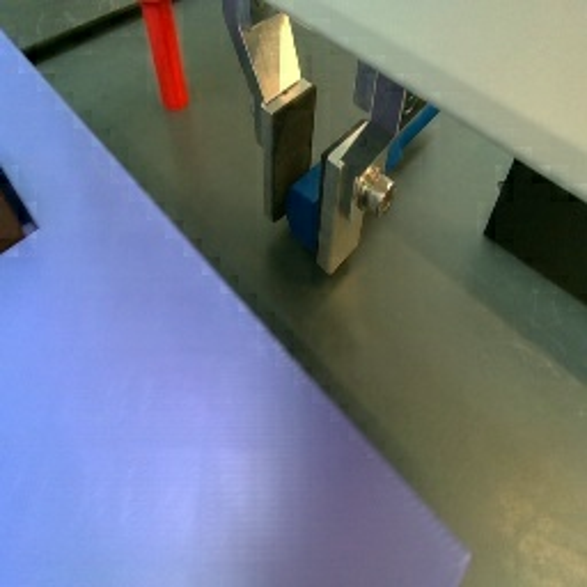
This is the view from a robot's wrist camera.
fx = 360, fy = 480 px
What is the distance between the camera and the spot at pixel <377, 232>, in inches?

approx. 6.4in

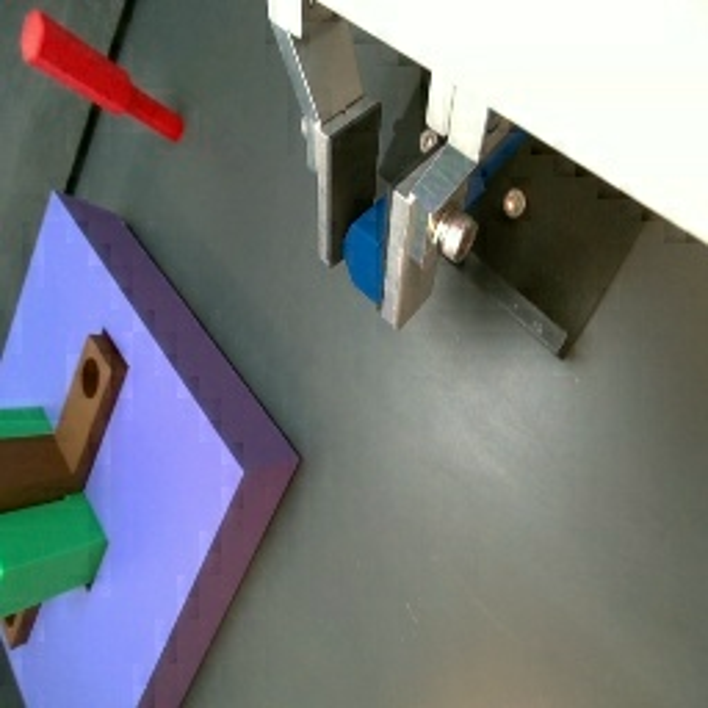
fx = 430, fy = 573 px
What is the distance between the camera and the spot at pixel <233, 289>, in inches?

approx. 11.6in

